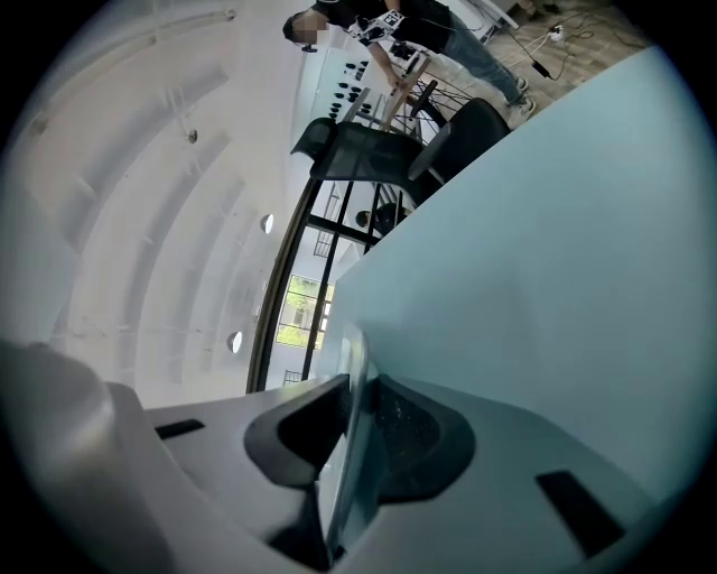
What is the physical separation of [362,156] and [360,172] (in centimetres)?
11.3

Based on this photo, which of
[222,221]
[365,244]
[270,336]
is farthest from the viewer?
[222,221]

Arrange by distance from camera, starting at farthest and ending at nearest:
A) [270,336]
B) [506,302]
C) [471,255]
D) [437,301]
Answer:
[270,336] → [437,301] → [471,255] → [506,302]

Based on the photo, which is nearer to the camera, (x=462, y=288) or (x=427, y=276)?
(x=462, y=288)

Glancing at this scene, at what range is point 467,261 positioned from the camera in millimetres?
112

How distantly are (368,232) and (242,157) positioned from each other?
4.356 meters

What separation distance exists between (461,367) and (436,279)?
0.244 ft

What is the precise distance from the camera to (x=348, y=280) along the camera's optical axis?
1.503 ft

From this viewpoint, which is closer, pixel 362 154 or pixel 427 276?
pixel 427 276

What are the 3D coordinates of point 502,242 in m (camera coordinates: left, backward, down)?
(-0.089, -0.087, -0.031)

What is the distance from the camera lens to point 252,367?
57.3 cm

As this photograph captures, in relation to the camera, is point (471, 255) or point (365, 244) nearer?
point (471, 255)

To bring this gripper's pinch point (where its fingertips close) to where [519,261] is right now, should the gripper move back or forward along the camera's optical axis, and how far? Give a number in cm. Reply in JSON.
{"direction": "back", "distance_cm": 3.2}

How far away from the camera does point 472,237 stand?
112 mm

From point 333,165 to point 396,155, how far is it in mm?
325

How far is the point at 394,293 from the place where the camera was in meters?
0.201

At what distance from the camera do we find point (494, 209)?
0.312 feet

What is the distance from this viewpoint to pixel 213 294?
3.323 m

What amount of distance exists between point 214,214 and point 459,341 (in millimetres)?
4671

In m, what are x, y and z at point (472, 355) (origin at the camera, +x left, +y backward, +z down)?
(-0.067, -0.090, 0.039)

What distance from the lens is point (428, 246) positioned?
16.1 centimetres

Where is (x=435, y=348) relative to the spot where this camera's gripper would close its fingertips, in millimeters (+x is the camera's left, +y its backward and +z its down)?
(-63, -13, -10)

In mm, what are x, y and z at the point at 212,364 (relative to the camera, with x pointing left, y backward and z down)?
(3836, -3269, 1870)

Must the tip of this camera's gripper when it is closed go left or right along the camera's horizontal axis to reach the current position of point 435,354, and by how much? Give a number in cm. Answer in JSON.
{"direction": "right", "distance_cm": 6.2}

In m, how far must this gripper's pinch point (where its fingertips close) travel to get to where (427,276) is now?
0.106

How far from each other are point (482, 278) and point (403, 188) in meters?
0.763

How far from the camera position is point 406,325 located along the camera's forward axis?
0.533ft
